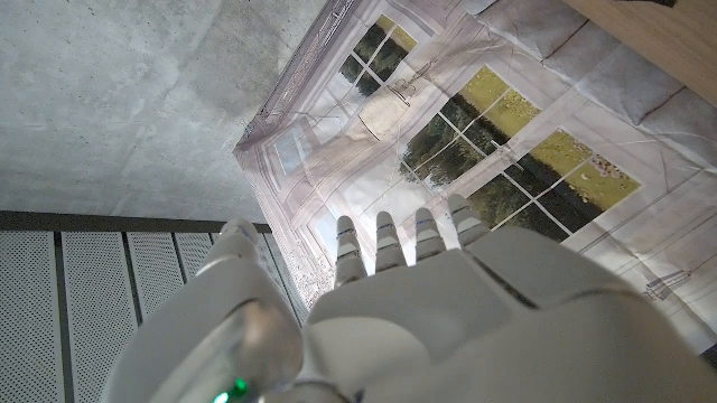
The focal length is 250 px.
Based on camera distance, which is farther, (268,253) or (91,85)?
(268,253)

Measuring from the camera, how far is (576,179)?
0.432m

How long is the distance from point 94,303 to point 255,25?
1096 millimetres

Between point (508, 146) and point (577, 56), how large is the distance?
188 millimetres

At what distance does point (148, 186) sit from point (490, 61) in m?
1.351

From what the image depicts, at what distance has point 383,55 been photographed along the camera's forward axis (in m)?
0.700

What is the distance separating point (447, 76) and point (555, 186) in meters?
0.315

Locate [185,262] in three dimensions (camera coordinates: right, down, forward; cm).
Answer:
(-84.8, 25.2, 125.7)

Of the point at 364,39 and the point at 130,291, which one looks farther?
the point at 130,291

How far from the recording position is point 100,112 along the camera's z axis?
809 millimetres

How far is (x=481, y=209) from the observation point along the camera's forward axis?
47.4 cm

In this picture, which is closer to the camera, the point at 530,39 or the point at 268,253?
the point at 530,39

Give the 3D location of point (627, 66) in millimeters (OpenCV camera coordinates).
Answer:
(477, -226, 433)

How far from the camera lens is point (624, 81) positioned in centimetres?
43.3

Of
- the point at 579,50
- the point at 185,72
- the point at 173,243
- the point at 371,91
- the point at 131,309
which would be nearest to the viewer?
the point at 579,50

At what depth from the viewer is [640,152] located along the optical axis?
406 mm

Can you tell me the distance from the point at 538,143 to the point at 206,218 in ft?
5.222

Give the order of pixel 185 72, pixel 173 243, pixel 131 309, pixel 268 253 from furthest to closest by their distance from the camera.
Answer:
pixel 268 253 > pixel 173 243 > pixel 131 309 > pixel 185 72

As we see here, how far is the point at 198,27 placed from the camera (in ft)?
2.540

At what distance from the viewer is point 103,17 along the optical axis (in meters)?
0.654

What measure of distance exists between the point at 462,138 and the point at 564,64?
211mm

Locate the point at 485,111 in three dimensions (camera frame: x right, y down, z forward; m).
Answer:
(0.283, -0.191, 0.533)

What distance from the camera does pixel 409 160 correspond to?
0.581 metres
